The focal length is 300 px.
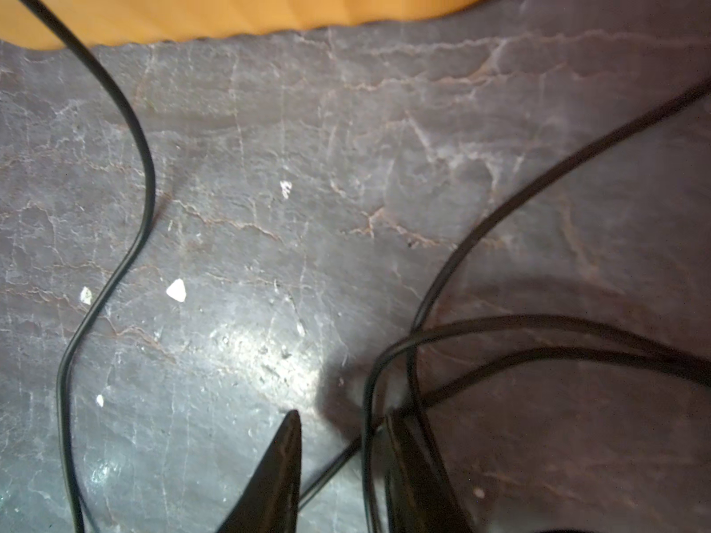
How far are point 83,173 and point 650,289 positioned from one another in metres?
0.206

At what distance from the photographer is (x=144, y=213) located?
115mm

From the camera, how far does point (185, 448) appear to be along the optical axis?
0.394 ft

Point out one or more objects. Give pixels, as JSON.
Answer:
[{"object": "cable", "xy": [371, 442]}]

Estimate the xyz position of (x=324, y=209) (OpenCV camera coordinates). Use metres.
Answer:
(-0.011, -0.019, 0.103)

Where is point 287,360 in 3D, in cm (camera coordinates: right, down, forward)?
(-2.5, 3.2, 10.9)

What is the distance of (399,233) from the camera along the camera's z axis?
0.099m

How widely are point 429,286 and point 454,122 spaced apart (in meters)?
0.048

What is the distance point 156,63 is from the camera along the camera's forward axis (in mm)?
111

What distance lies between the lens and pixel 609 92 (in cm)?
8.6

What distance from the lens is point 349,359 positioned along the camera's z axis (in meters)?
0.105

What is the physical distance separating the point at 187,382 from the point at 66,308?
0.069 m

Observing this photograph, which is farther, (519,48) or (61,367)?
(61,367)

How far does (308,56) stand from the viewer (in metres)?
0.100

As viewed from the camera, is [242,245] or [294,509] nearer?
[294,509]

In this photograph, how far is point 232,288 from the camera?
11.1 cm

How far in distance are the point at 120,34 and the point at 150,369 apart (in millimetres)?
118
